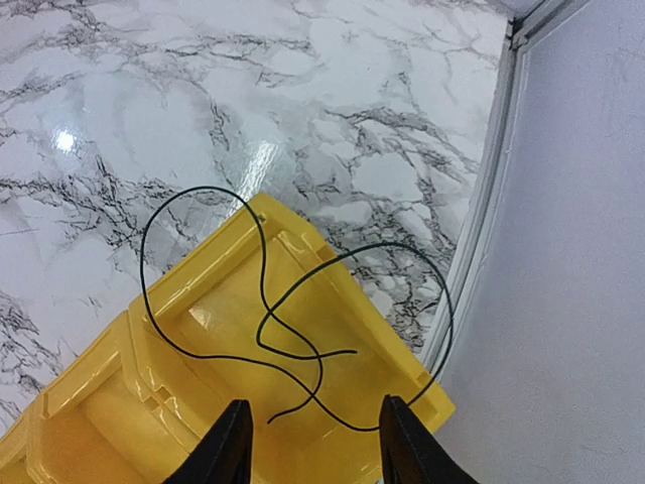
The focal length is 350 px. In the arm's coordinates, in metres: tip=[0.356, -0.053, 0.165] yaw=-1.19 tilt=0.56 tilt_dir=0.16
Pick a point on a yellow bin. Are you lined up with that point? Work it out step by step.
Yellow bin: pixel (124, 415)
Going straight down, the gripper lands at: (286, 330)
Gap right in the picture: about -0.131 m
Gap up in the picture: about -0.076 m
Picture right, in the arm's axes = (cos(yaw), sin(yaw)) = (cos(-1.19), sin(-1.19)) = (0.372, -0.928)
Picture up, in the arm's axes = (-sin(yaw), cos(yaw)) = (0.928, 0.372)
Move = gap right * picture right + gap up * picture up = -0.131 * (0.372, -0.928) + (-0.076) * (0.928, 0.372) = (-0.119, 0.093) m
New position = tip + move = (0.356, -0.053) + (-0.119, 0.093) = (0.237, 0.040) m
Length of the move = sqrt((-0.119)^2 + 0.093^2) = 0.151 m
Lined up (within 0.02 m)? 0.151 >= 0.02, so no
